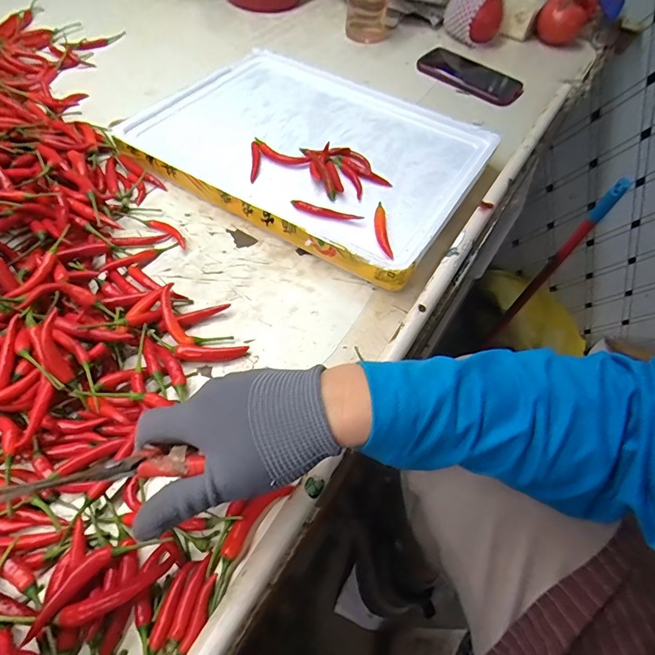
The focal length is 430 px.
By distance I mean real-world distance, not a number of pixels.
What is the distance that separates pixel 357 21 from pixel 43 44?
0.52 metres

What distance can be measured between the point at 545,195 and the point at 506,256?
247 millimetres

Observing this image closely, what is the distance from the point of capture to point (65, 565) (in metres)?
0.28

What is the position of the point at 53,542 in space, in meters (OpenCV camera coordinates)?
(-0.189, 0.149, 0.296)

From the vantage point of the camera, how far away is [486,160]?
1.792 ft

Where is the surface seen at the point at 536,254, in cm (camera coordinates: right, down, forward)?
(66.4, -23.3, 136.3)

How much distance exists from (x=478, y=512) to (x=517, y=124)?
0.60 metres

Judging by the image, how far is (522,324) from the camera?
4.247ft

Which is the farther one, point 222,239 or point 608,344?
point 608,344

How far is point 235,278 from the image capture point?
0.44 metres

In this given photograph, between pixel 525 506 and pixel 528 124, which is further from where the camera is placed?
pixel 528 124

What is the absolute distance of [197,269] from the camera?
1.461 ft

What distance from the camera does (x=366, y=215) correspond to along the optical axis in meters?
0.46

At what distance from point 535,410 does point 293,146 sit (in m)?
0.43

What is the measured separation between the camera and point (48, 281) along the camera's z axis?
37.4 centimetres

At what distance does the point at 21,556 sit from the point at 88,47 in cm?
72.6

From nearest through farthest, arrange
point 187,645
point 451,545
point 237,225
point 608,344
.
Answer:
point 187,645 → point 451,545 → point 237,225 → point 608,344

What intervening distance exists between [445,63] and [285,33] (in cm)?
30.8

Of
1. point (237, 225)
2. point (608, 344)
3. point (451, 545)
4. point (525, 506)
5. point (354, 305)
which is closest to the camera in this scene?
point (525, 506)

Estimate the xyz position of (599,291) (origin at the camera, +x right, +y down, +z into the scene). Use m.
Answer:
(0.847, -0.113, 1.336)

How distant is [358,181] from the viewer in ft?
1.63

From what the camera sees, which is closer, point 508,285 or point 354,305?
point 354,305

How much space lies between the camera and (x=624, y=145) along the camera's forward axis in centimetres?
111.7
